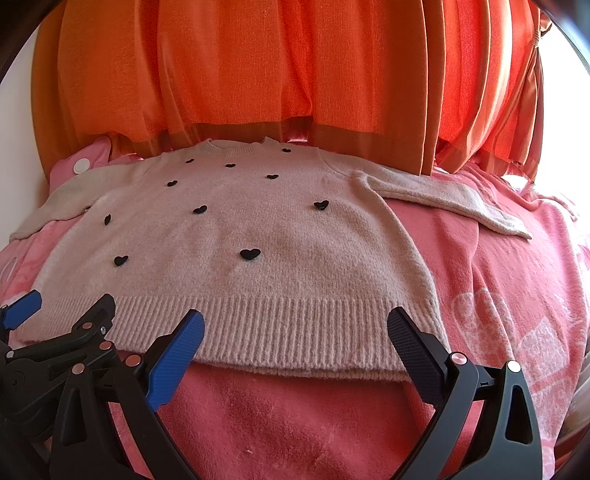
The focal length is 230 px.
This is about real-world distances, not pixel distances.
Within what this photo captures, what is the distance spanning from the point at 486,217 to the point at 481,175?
0.360 metres

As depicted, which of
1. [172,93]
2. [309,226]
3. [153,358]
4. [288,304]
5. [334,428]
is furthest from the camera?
[172,93]

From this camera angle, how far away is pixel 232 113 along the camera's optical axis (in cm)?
50.9

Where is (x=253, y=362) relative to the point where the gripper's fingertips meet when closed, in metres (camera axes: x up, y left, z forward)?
(-0.044, 0.032, 0.019)

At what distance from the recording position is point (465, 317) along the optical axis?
0.184m

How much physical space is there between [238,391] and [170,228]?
0.741 ft

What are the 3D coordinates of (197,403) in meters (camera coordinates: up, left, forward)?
(-0.112, 0.072, 0.127)

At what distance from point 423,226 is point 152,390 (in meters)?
0.355

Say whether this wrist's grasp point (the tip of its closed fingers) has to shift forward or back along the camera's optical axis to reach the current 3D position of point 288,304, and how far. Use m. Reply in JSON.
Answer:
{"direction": "forward", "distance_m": 0.057}

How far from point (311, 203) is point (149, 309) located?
0.238 metres

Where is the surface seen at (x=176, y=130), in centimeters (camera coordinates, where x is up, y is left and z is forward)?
(34.4, 34.1, 51.7)

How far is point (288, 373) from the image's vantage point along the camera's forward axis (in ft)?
0.481

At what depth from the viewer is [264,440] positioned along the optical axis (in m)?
0.111

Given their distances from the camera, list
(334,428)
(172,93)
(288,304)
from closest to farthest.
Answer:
(334,428)
(288,304)
(172,93)

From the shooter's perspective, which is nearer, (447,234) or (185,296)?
(185,296)

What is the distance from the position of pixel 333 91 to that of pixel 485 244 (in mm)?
448

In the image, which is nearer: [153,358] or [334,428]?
[153,358]

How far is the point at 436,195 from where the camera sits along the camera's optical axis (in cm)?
35.3

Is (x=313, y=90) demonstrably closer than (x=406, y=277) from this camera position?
No

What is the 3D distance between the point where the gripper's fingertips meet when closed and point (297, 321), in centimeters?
4.9

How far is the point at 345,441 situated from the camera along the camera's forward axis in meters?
0.110

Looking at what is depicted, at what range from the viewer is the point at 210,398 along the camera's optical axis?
0.432 feet

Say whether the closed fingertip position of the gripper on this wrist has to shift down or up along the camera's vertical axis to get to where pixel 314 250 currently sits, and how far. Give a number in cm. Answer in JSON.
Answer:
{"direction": "up", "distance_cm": 3.6}

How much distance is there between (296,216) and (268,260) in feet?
0.272

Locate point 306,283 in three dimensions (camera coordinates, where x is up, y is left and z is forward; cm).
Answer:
(-2.9, -1.0, 20.3)

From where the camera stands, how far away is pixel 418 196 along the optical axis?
34.7 centimetres

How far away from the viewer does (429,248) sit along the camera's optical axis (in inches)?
10.37
